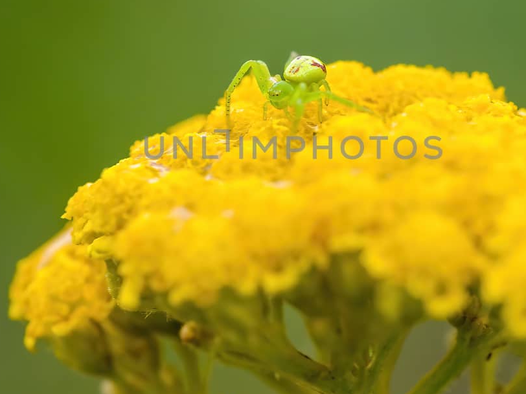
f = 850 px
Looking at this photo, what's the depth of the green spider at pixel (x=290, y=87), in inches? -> Maybe 2.6 in.
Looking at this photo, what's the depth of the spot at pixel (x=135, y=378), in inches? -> Maybe 2.7 in.
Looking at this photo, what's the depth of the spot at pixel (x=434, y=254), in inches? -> Maybe 1.8 in.
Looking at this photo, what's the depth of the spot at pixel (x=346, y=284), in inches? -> Maybe 1.9 in.
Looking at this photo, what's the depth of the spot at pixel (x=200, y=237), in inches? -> Maybe 1.9 in.
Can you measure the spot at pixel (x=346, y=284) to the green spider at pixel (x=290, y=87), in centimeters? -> About 2.1 cm apart.
